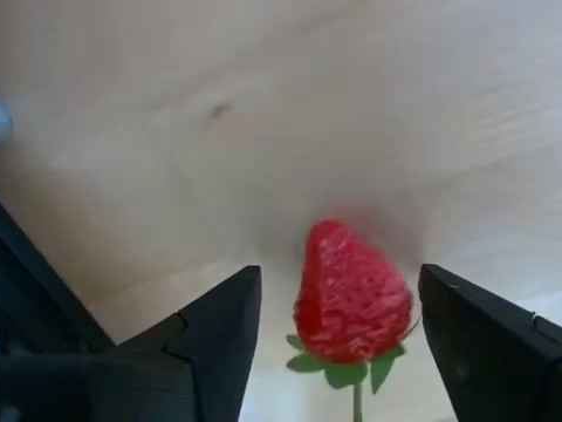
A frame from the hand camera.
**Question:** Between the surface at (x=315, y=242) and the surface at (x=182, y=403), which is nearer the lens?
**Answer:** surface at (x=182, y=403)

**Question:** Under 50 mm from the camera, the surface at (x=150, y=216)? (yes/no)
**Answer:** no

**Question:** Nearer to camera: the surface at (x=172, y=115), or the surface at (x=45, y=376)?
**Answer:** surface at (x=45, y=376)

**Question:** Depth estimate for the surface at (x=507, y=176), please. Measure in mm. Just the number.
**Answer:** 96

